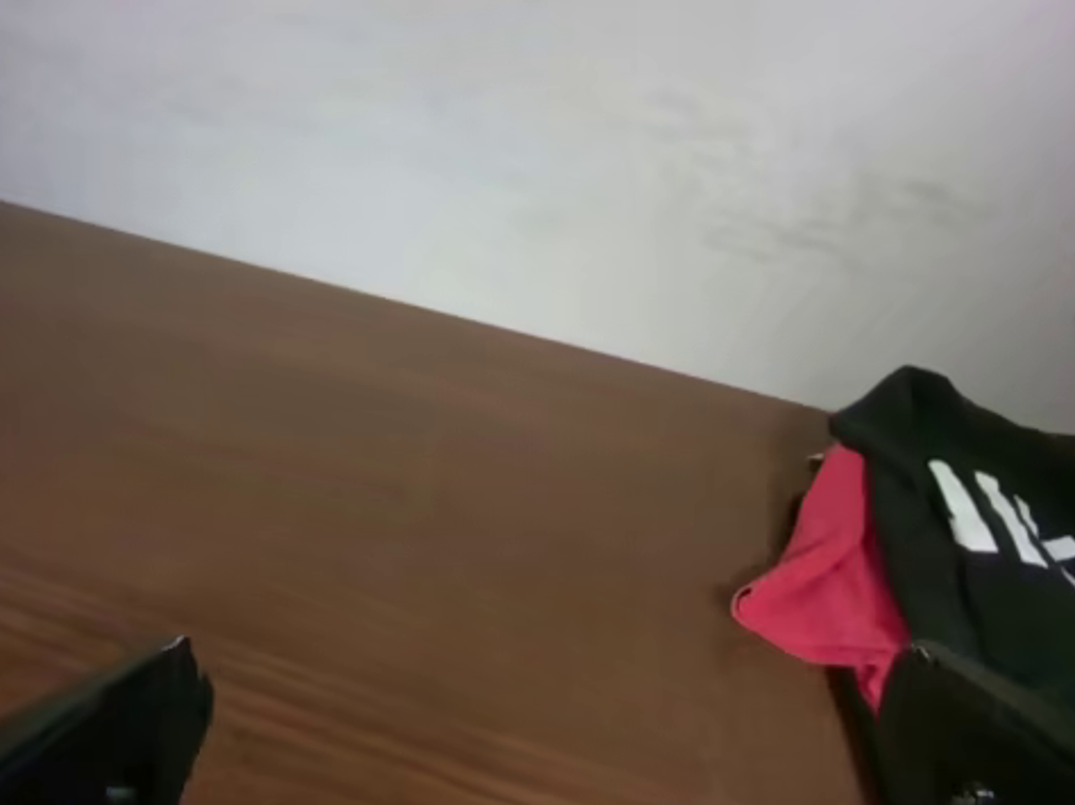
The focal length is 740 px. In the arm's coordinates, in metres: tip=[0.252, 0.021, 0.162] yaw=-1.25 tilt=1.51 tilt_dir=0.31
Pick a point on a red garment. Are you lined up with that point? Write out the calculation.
Red garment: at (817, 604)
Spot straight below the gripper: below the image
Gap right in the image ≈ 0.173 m
Gap up in the image ≈ 0.216 m
Image right, in the arm's axes = (cos(yaw), sin(yaw)) = (cos(-1.25), sin(-1.25)) = (0.315, -0.949)
Image up, in the arm's axes = (-sin(yaw), cos(yaw)) = (0.949, 0.315)
Move = gap right × image right + gap up × image up = 0.173 × (0.315, -0.949) + 0.216 × (0.949, 0.315) = (0.259, -0.096) m
New position = tip + move = (0.252, 0.021) + (0.259, -0.096) = (0.511, -0.075) m
Distance to move = √(0.259² + (-0.096)²) = 0.276 m
Lined up (within 0.02 m)? 0.276 ≥ 0.02, so no
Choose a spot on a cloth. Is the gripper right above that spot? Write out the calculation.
Cloth: at (1019, 586)
Spot straight below the gripper: below the image
Gap right in the image ≈ 0.266 m
Gap up in the image ≈ 0.214 m
Image right, in the arm's axes = (cos(yaw), sin(yaw)) = (cos(-1.25), sin(-1.25)) = (0.315, -0.949)
Image up, in the arm's axes = (-sin(yaw), cos(yaw)) = (0.949, 0.315)
Move = gap right × image right + gap up × image up = 0.266 × (0.315, -0.949) + 0.214 × (0.949, 0.315) = (0.287, -0.185) m
New position = tip + move = (0.252, 0.021) + (0.287, -0.185) = (0.539, -0.164) m
Distance to move = √(0.287² + (-0.185)²) = 0.341 m
Lined up (within 0.02 m)? 0.341 ≥ 0.02, so no
